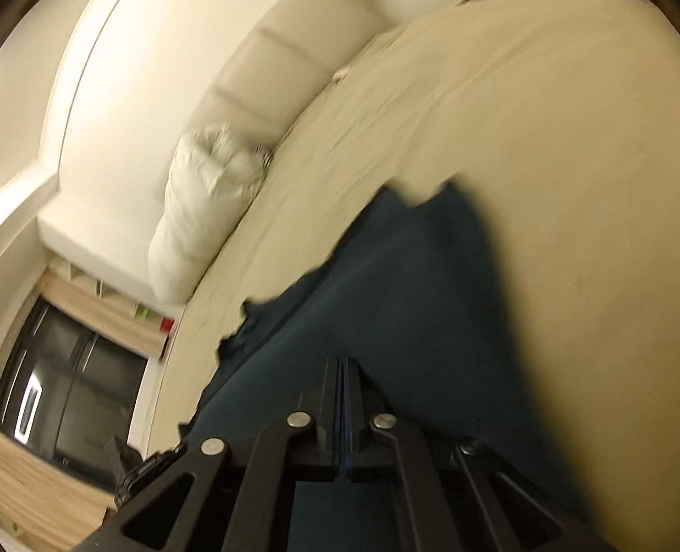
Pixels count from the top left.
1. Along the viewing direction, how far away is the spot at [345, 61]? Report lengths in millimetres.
Looks like 1203 mm.
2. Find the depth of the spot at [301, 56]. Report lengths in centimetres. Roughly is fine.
That's 117 cm.
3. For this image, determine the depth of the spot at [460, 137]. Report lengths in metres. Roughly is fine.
0.14 m from the camera.
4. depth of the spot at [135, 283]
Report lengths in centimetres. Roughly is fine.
The spot at [135, 283] sits about 182 cm away.
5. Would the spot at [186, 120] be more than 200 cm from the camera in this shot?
No
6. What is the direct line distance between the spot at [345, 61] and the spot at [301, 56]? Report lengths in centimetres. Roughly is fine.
I get 24 cm.
